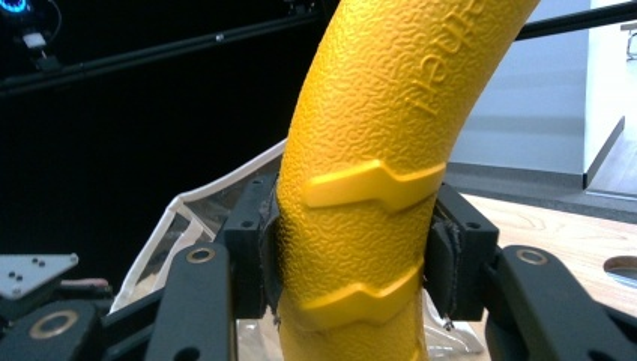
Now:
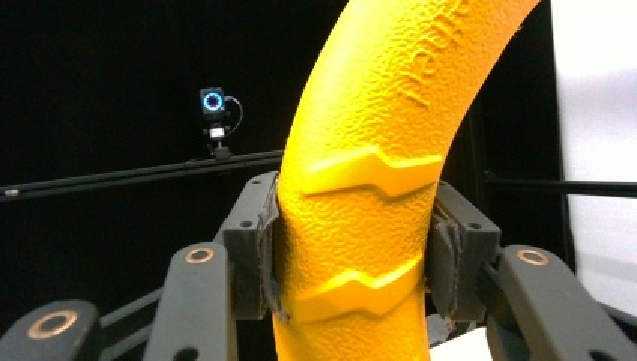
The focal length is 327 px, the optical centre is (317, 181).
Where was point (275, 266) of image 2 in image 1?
on the gripper
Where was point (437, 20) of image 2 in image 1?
moved
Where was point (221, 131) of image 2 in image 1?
[39, 38]
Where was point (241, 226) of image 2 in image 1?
on the gripper
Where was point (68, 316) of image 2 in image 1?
on the gripper
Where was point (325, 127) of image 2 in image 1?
moved
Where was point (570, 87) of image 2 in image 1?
out of view
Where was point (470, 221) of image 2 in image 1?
on the gripper
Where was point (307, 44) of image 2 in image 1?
out of view
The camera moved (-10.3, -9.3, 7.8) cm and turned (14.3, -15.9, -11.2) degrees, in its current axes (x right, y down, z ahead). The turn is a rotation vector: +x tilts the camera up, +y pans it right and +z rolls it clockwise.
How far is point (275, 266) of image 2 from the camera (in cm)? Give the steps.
Match in image 1: it moves with the camera, so can't triangulate
Estimated depth: about 8.7 cm
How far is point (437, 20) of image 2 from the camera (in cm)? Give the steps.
Match in image 1: it moved, so can't triangulate
Estimated depth: about 6.6 cm
